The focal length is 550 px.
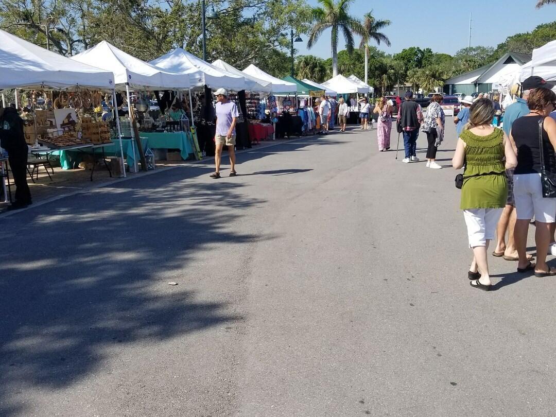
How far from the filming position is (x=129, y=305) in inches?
192

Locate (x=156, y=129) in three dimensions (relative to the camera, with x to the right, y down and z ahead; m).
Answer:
(-3.50, -2.28, 15.98)

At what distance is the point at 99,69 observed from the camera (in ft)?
39.0

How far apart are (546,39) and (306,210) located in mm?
68717

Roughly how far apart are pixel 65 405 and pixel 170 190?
7579mm

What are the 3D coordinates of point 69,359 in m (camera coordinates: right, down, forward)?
(-1.46, 1.06, 3.88)

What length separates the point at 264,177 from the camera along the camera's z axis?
12047 mm

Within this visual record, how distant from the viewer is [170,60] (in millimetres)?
17641

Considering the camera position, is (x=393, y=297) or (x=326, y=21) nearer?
(x=393, y=297)

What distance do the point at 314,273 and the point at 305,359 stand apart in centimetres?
188

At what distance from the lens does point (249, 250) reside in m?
6.50

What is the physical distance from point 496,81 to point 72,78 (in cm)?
2160

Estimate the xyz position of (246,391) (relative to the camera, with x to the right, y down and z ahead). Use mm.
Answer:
(-193, 1136, 3432)

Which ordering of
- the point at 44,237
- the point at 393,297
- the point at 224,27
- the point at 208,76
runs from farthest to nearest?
the point at 224,27 → the point at 208,76 → the point at 44,237 → the point at 393,297

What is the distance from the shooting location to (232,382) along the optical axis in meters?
3.54

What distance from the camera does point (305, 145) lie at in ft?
66.5

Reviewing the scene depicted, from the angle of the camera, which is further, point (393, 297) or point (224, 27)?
point (224, 27)

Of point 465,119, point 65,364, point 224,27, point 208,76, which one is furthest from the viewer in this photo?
point 224,27

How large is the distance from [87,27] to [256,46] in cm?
1167

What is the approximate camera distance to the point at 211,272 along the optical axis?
227 inches

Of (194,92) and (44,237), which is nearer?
(44,237)

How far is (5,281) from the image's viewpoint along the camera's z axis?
5.53 metres

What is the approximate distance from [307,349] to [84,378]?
5.00 feet
